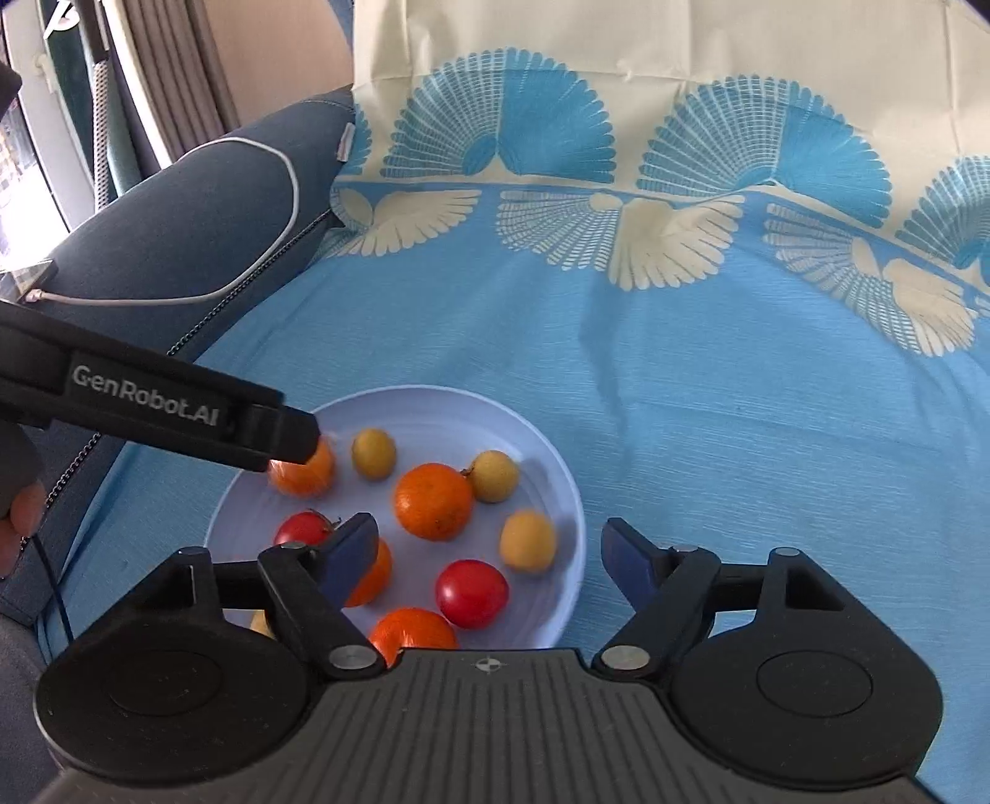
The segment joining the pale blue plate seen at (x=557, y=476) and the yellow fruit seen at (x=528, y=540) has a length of 3.6 cm.
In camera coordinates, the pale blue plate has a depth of 21.5 cm.
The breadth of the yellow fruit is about 2.5 cm.
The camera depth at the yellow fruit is 19.4 cm.
